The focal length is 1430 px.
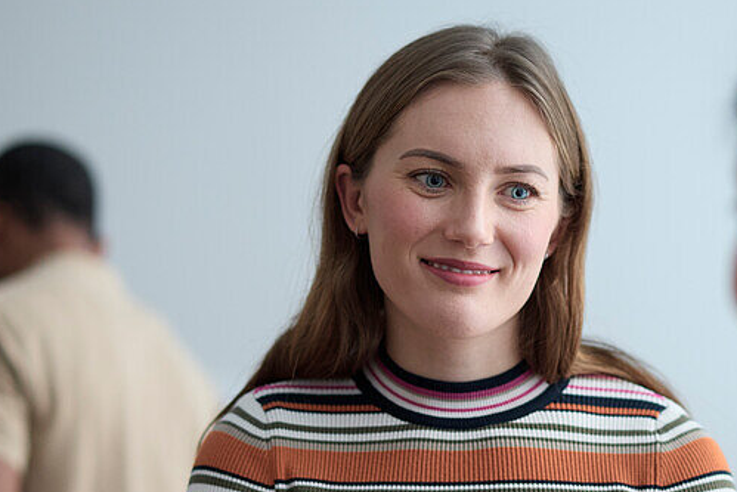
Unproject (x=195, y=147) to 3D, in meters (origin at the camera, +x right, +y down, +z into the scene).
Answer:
(-0.60, -0.34, 5.04)

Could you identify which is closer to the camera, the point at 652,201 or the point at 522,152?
the point at 522,152

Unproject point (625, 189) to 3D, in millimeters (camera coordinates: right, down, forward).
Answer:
(857, -187, 4734)

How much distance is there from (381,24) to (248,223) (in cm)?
83

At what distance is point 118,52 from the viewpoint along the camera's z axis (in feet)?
16.8

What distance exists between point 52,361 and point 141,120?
286cm

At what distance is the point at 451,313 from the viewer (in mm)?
1242

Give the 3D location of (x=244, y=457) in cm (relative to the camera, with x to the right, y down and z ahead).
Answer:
(-11, 18, 124)

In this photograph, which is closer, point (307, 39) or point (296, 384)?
point (296, 384)

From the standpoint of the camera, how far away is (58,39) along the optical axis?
515 centimetres

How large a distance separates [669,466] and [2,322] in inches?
53.5

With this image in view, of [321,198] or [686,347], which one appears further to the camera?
[686,347]

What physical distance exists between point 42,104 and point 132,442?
9.82ft

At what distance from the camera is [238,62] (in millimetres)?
5052

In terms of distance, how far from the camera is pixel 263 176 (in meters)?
4.99

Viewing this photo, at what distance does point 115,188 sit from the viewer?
5.05 meters

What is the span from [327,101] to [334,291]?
3.72 m

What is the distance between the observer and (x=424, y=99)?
4.19 feet

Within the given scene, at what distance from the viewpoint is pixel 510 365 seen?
1.31 meters

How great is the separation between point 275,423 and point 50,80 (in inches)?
161

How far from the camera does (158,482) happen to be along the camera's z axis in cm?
239
